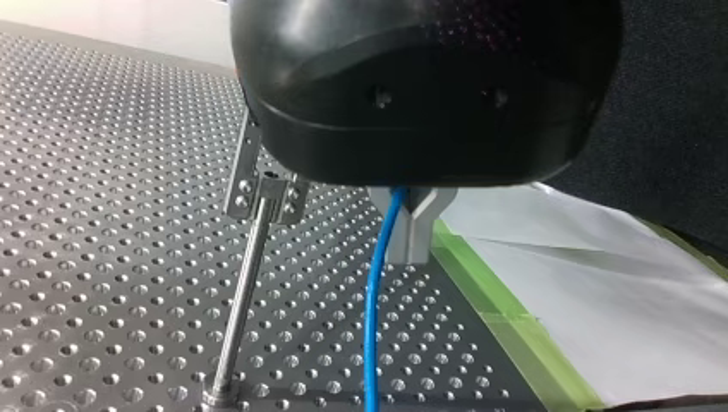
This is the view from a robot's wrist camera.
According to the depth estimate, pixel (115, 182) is forty-one centimetres from the camera.
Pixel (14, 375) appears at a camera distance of twenty-four centimetres.
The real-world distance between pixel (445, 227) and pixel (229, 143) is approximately twenty-four centimetres.
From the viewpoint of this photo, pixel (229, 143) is fifty-four centimetres away.
